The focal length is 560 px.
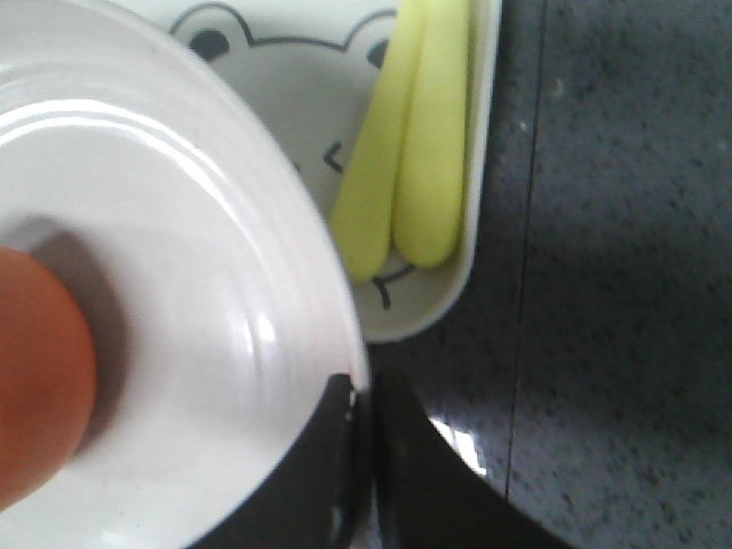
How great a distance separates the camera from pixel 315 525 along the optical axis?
0.065 meters

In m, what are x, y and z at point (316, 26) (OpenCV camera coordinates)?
(-0.017, -0.086, 0.208)

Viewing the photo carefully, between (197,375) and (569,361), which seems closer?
(197,375)

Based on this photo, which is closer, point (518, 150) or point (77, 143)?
point (77, 143)

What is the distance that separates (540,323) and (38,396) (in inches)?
5.85

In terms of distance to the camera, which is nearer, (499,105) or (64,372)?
(64,372)

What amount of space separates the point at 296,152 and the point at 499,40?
0.082m

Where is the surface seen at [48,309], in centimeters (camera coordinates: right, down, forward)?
(-7.7, 1.2, 13.9)

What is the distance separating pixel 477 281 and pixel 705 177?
7.9 centimetres

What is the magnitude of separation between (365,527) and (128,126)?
0.103 meters

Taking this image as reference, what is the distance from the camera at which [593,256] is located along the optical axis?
0.189 meters

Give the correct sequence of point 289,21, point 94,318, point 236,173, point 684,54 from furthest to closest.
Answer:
1. point 289,21
2. point 684,54
3. point 94,318
4. point 236,173

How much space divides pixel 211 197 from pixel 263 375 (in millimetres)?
45

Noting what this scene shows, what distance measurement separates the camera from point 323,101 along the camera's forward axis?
0.679 feet

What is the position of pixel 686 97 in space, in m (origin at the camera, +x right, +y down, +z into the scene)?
(0.106, -0.053, 0.185)

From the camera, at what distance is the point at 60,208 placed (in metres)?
0.143

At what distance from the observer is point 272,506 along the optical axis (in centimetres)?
7.0

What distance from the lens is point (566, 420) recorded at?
189 millimetres

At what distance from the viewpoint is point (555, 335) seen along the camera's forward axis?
0.191 m

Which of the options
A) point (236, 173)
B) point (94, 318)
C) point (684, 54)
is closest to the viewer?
point (236, 173)

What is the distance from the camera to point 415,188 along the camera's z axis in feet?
0.625

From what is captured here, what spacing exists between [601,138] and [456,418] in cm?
10.7

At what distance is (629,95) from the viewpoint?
189mm
